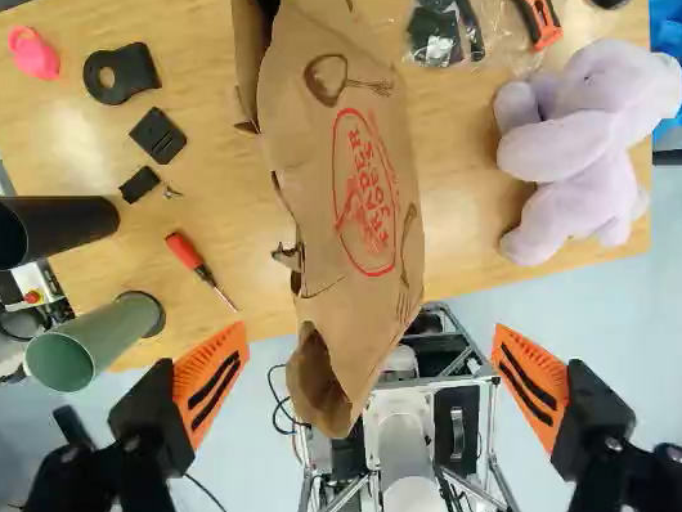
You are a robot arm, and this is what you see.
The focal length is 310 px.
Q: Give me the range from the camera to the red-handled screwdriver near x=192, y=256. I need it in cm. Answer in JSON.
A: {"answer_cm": 53.7}
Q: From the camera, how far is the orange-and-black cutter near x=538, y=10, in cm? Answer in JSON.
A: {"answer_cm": 43.2}
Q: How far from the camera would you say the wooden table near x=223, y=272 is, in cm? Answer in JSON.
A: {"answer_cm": 56.3}
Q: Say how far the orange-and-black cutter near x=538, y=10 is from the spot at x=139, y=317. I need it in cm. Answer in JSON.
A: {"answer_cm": 78.0}
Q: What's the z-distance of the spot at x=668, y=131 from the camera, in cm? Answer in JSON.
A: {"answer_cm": 107.9}
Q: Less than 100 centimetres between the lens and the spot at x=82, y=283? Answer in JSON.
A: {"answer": true}
